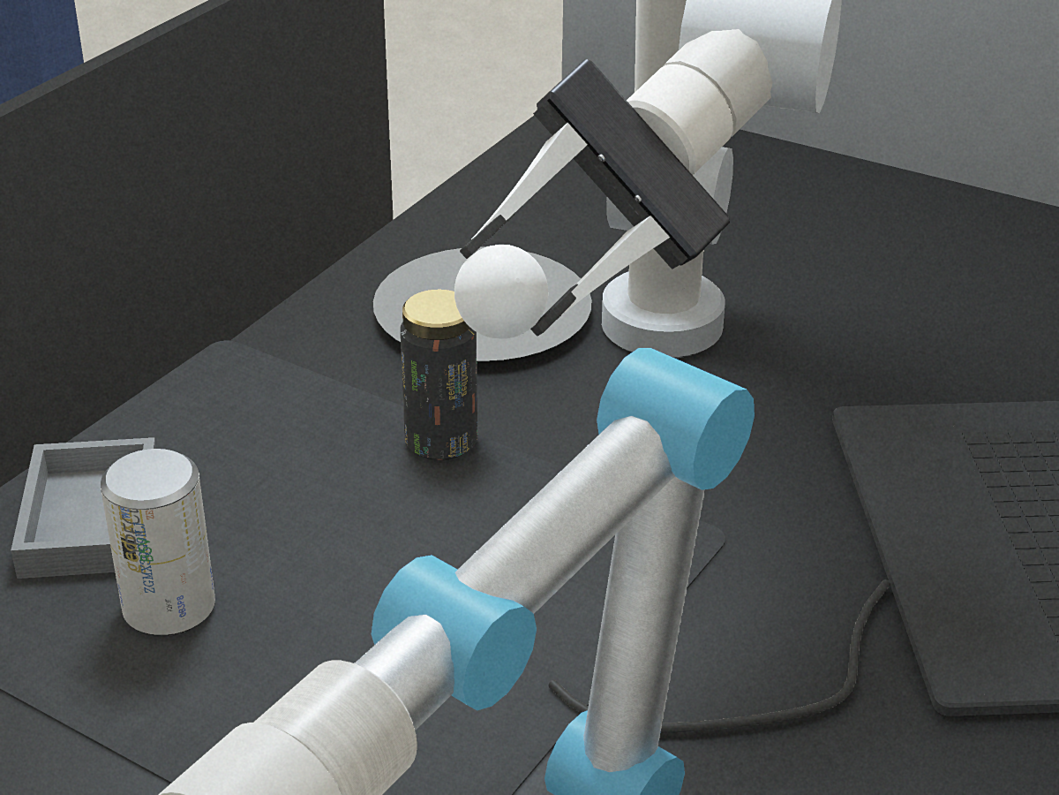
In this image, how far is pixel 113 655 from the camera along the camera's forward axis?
1165mm

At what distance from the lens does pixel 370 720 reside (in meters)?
0.724

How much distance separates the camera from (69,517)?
128.7 centimetres

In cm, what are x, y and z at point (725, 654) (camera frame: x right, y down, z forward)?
(13.8, 18.1, 117.4)

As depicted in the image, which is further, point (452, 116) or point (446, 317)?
point (452, 116)

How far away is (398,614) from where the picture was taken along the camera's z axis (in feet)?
2.616

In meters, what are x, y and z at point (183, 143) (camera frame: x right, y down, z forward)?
(-0.374, -0.274, 1.802)

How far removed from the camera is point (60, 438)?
5.795ft

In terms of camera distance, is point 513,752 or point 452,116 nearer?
point 513,752

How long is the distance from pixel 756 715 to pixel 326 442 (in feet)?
1.471

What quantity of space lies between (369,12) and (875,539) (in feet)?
3.505

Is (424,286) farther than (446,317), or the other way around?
(424,286)

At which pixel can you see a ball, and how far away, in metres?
[500, 291], 0.979 metres

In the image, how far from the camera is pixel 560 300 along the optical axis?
1014 millimetres

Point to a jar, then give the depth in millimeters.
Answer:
(438,376), 1302 millimeters

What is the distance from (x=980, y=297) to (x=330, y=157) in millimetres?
852

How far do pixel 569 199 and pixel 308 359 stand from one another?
38.8cm

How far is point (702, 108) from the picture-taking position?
3.428ft

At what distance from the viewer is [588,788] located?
3.051 feet
